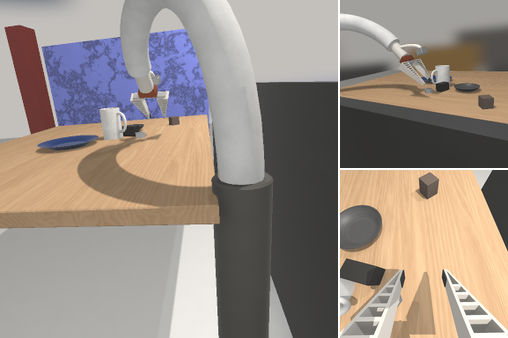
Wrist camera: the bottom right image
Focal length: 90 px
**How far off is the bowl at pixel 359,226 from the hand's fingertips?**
197 mm

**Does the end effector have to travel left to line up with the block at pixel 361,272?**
yes

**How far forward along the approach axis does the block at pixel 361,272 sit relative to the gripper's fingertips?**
22 mm

